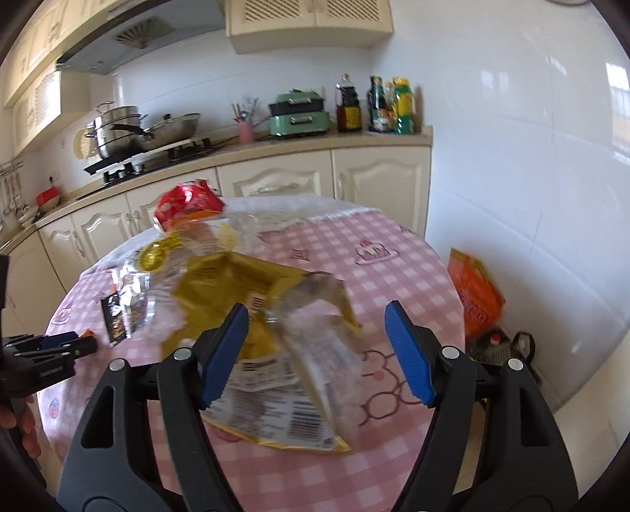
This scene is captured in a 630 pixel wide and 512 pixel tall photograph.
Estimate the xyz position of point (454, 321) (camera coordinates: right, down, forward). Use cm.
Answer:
(11.8, 6.8, 17.7)

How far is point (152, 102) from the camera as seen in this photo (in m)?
1.008

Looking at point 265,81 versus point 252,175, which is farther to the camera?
point 265,81

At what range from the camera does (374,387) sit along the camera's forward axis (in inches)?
5.33

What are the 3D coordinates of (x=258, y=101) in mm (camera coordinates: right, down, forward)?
(-312, -763, 1131)

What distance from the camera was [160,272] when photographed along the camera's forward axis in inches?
7.53

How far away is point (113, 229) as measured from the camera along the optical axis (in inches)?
30.39

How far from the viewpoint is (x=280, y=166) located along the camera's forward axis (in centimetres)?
80.2

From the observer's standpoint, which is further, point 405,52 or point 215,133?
point 215,133

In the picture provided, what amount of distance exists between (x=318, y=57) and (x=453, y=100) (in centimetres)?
84.7

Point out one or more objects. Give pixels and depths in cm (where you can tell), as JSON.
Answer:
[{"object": "gold-and-clear wrapper", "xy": [275, 410]}, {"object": "orange bag", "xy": [476, 295], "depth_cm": 65.1}]

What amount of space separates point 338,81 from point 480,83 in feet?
2.908

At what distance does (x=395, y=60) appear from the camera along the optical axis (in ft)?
2.924

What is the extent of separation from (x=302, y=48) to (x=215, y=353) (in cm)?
149.4

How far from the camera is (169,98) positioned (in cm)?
102.6

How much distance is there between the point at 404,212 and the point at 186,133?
102.2 centimetres

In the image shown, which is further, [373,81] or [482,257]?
[373,81]

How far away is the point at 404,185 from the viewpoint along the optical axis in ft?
2.996
